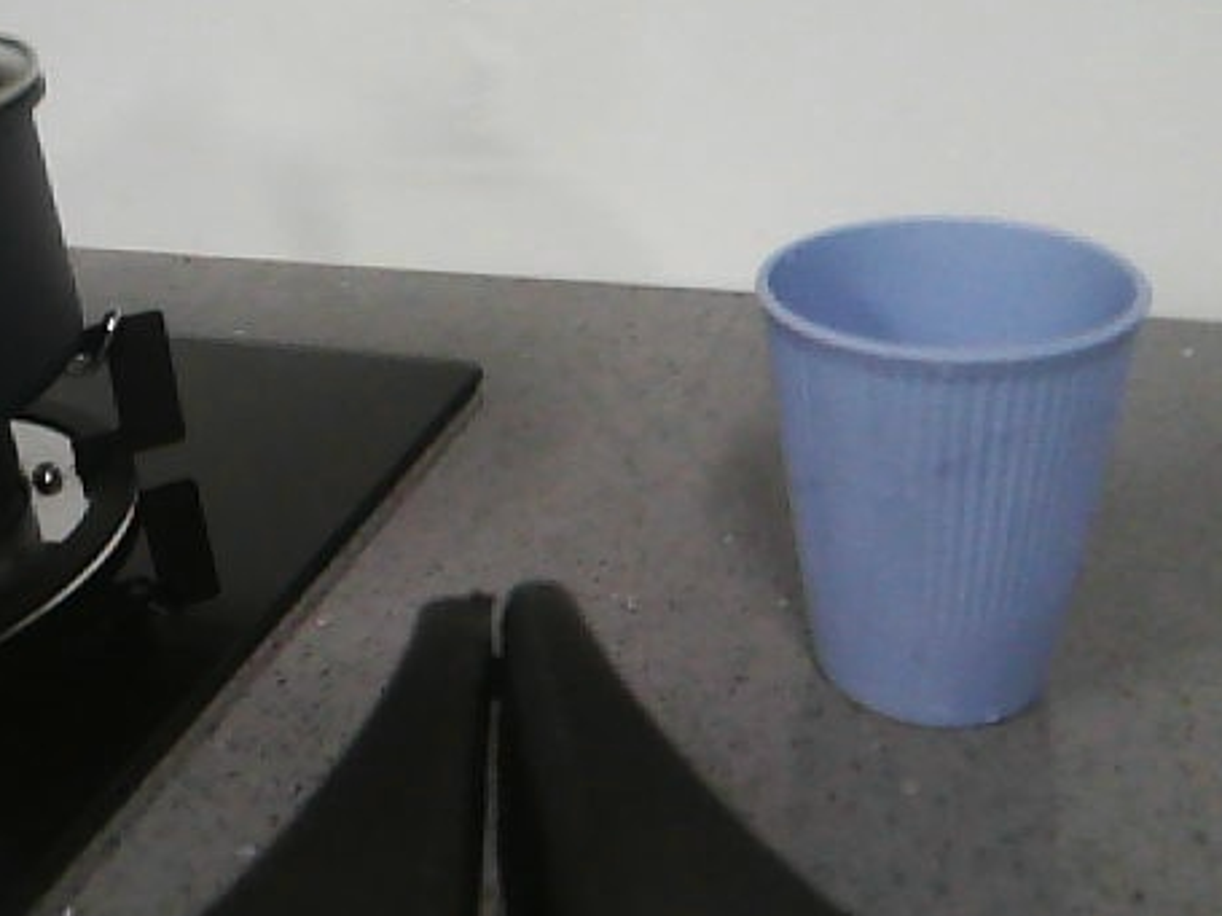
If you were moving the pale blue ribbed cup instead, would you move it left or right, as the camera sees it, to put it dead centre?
Left
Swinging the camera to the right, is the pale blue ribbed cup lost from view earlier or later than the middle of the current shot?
Later
